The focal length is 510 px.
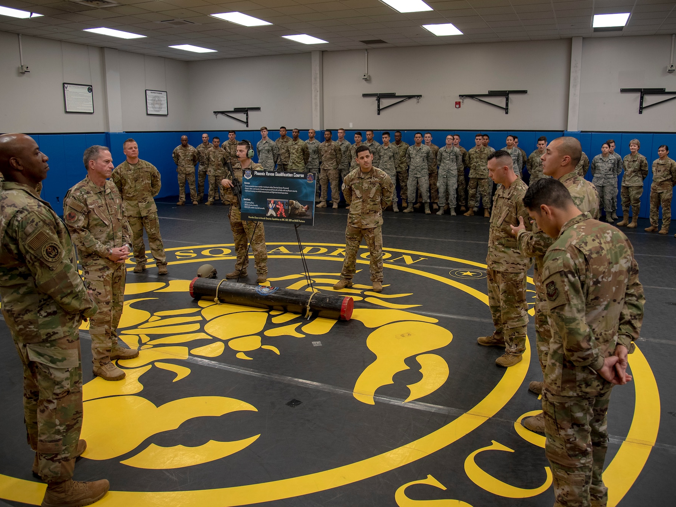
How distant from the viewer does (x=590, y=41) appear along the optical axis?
13208mm

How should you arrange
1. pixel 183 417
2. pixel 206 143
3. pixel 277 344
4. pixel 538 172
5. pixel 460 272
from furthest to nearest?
pixel 206 143
pixel 538 172
pixel 460 272
pixel 277 344
pixel 183 417

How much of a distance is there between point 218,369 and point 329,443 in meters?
1.55

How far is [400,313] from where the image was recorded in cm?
599

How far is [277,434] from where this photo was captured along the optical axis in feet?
11.8

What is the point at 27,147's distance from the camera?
270 centimetres

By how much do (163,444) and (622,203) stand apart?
39.2 feet

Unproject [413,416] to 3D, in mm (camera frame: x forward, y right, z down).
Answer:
(3802, 564, 1226)

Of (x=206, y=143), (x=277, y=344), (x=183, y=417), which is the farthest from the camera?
(x=206, y=143)

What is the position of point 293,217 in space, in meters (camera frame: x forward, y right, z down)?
(6.33, -0.55, -0.45)

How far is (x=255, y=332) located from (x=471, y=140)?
10792mm

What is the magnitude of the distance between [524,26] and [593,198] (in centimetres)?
1006

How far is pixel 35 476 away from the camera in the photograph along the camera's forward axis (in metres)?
3.19

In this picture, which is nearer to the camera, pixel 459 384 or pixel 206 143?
pixel 459 384

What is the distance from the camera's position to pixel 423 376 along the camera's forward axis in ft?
14.6

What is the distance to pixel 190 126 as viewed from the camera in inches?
741

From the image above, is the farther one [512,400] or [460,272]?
[460,272]

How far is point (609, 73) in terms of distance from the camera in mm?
13144

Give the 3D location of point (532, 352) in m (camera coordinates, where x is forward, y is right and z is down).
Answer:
(4.91, 1.89, 0.96)

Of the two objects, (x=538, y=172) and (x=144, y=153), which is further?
(x=144, y=153)

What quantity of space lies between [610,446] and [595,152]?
11.8 meters

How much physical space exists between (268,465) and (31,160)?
7.37 ft

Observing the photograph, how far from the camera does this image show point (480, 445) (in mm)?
3431
